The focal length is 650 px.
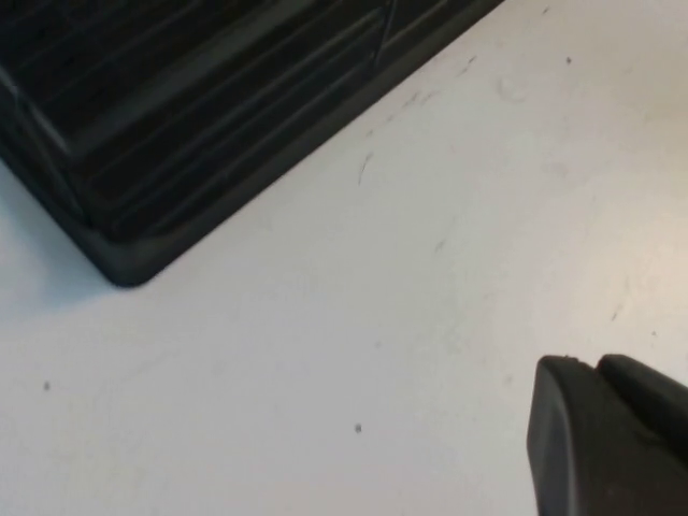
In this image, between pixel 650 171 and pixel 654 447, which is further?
pixel 650 171

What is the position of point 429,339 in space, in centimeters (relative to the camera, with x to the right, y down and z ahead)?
(4.7, 4.2, 36.9)

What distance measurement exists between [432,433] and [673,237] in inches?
7.46

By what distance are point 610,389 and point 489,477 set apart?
25.3 centimetres

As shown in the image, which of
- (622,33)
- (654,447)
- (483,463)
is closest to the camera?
(654,447)

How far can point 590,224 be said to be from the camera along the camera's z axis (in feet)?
1.308

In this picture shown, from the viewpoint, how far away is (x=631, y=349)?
364mm

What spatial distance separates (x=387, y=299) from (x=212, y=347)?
10.5cm

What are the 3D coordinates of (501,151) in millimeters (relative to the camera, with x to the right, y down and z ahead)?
(100, -73, 425)

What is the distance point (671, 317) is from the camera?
371mm

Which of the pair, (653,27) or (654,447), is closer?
(654,447)

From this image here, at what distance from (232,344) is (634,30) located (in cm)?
35.6

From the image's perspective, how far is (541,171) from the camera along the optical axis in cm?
41.7

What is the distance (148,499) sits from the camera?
34.5cm

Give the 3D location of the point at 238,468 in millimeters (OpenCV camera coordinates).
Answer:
(-57, 108, 349)

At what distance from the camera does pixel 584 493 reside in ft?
0.240

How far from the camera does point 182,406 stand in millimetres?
366

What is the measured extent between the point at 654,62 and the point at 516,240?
0.177 m

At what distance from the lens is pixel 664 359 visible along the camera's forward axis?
36.3 cm

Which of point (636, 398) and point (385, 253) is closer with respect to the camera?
point (636, 398)

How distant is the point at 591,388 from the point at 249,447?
0.281m

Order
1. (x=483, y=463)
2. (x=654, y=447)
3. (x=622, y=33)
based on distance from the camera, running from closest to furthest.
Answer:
(x=654, y=447) → (x=483, y=463) → (x=622, y=33)

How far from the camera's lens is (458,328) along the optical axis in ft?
1.217
